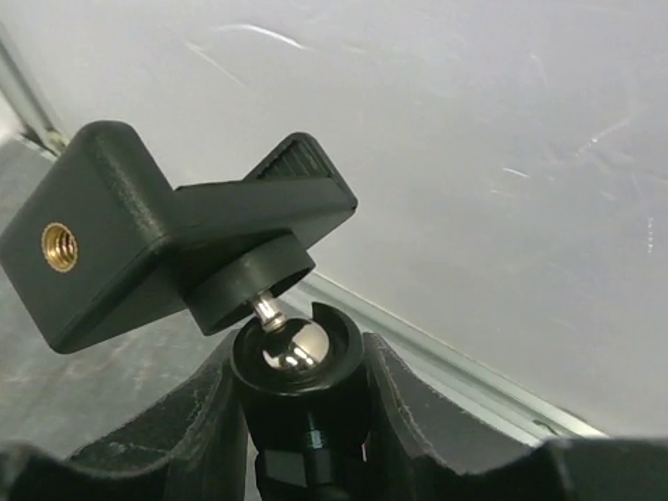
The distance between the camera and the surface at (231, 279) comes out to 10.1 centimetres.
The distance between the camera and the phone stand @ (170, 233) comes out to 7.8 centimetres.
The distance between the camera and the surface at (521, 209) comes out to 25.7 centimetres.
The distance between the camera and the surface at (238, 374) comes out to 10.6 centimetres.
